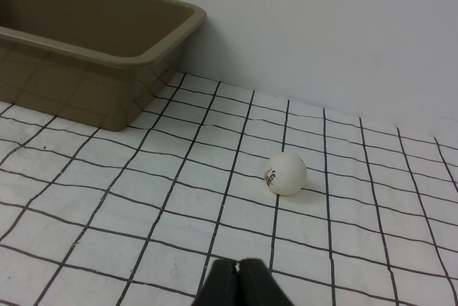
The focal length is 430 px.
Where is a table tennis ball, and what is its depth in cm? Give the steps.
Location: (285, 177)
Edges: (280, 195), (291, 153)
Size in the image = √((291 - 280)² + (195 - 153)²) = 43 px
Physical size ≈ 3.9 cm
Distance from the camera = focal length × physical size / size in the image = 430 × 3.9 / 43 = 39.0 cm
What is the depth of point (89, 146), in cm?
41.5
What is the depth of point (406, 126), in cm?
56.5
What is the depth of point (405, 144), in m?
0.532
